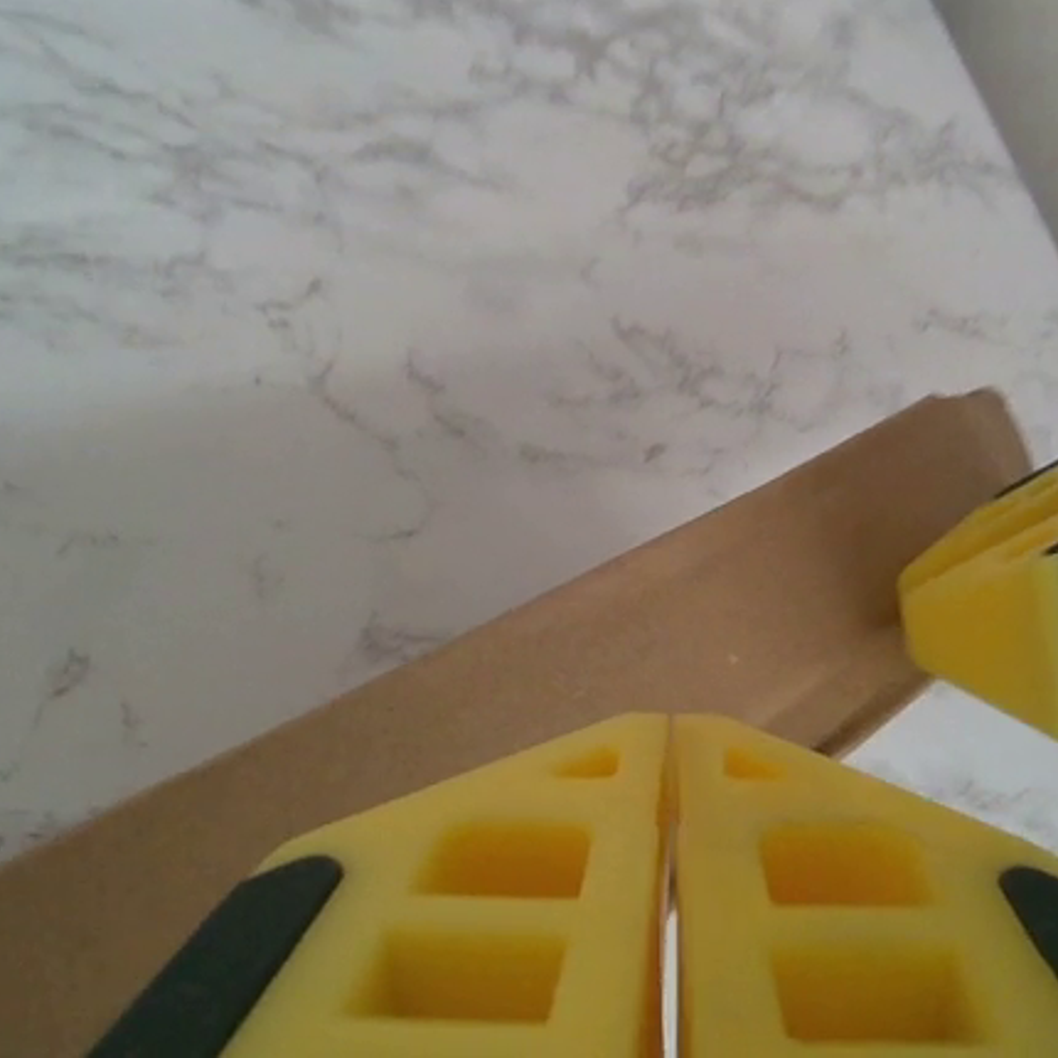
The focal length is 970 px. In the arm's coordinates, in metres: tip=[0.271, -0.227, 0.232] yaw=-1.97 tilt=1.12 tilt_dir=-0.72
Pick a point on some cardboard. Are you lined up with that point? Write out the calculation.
Cardboard: pixel (754, 613)
Going straight down, the gripper lands at: (226, 902)
Error right in the picture: about 0.061 m
Error up in the picture: about 0.049 m
Picture right, in the arm's axes = (cos(yaw), sin(yaw)) = (cos(-1.97), sin(-1.97)) = (-0.389, -0.921)
Picture up, in the arm's axes = (-sin(yaw), cos(yaw)) = (0.921, -0.389)
Move = error right * picture right + error up * picture up = 0.061 * (-0.389, -0.921) + 0.049 * (0.921, -0.389) = (0.021, -0.075) m
Goal = tip + move = (0.271, -0.227) + (0.021, -0.075) = (0.292, -0.302) m
Distance to move = sqrt(0.021^2 + (-0.075)^2) = 0.078 m
Lined up (within 0.02 m)? 0.078 >= 0.02, so no
